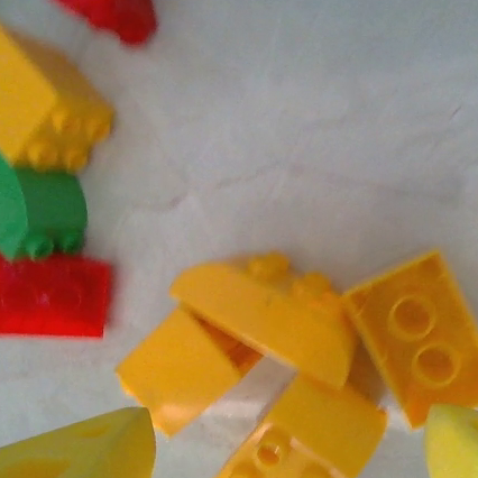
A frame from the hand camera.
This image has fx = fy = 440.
Q1. Gripper-to-green brick @ 28,211 alignment offset, please. Answer in centimeters. Digits only. Count right and down as positive.
A1. [-9.3, -1.9]

Q2. Gripper-to-yellow brick @ 40,112 alignment offset, please. Answer in centimeters. Digits only. Count right and down as positive.
A2. [-8.4, -5.3]

Q3. The green brick @ 28,211: still ahead of the fingertips after they advance 4 cm in the direction they face? Reply YES or NO.
A3. YES

Q4. how far till the fingertips are even with the yellow brick @ 40,112
Answer in centimeters. Digits only.
A4. 8.8

